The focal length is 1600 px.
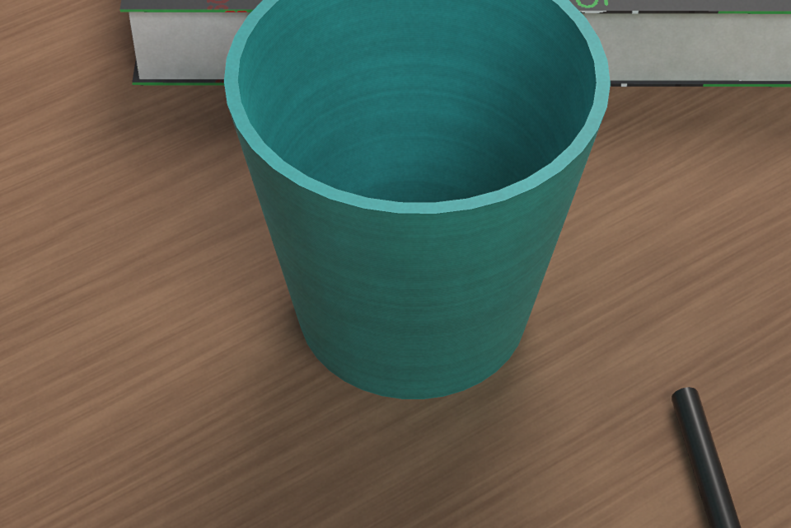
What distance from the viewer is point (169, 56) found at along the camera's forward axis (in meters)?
0.456

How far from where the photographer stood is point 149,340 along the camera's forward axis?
40.2 centimetres

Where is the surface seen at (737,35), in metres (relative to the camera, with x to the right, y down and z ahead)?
(0.096, -0.064, 0.449)

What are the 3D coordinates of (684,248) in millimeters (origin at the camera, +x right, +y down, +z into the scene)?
(76, -4, 422)

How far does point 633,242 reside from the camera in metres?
0.424

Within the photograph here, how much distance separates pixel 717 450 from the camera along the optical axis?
38.1cm

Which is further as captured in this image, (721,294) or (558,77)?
(721,294)

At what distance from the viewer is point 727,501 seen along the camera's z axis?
1.197ft

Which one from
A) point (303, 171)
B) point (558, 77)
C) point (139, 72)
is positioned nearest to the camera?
point (558, 77)

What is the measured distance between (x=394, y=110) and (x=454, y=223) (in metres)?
0.082

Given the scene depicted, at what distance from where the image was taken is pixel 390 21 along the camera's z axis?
38.3cm

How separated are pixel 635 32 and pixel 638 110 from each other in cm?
2.3

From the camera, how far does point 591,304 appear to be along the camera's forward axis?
410mm

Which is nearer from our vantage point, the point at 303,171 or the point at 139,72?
the point at 303,171

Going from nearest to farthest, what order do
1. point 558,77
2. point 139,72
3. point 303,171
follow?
point 558,77 → point 303,171 → point 139,72

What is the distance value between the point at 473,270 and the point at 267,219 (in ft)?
0.165

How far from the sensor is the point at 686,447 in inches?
14.89

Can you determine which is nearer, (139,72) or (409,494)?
(409,494)

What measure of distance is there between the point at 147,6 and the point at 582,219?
0.133m

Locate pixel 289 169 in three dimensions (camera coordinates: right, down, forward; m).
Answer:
(-0.022, -0.019, 0.328)

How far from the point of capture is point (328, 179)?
15.88 inches

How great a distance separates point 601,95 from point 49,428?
0.507ft

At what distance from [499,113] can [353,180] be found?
0.142 feet
